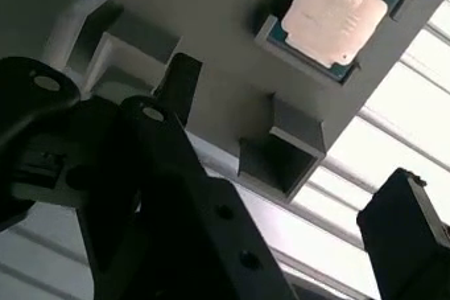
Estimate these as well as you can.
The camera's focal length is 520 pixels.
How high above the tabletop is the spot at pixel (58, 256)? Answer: The spot at pixel (58, 256) is 0 millimeters above the tabletop.
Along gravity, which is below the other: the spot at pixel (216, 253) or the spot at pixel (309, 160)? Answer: Of the spot at pixel (216, 253) and the spot at pixel (309, 160), the spot at pixel (309, 160) is lower.
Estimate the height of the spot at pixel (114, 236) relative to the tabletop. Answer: Measured up from the tabletop, the spot at pixel (114, 236) is at 202 millimeters.
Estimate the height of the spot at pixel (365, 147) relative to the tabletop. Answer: Measured up from the tabletop, the spot at pixel (365, 147) is at 0 millimeters.
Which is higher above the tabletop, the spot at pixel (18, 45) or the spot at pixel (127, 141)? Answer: Of the spot at pixel (18, 45) and the spot at pixel (127, 141), the spot at pixel (127, 141) is higher.
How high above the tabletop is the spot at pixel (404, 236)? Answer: Relative to the tabletop, the height of the spot at pixel (404, 236) is 176 millimeters.
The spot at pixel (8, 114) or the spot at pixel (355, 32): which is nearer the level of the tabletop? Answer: Of the spot at pixel (8, 114) and the spot at pixel (355, 32), the spot at pixel (355, 32) is lower.
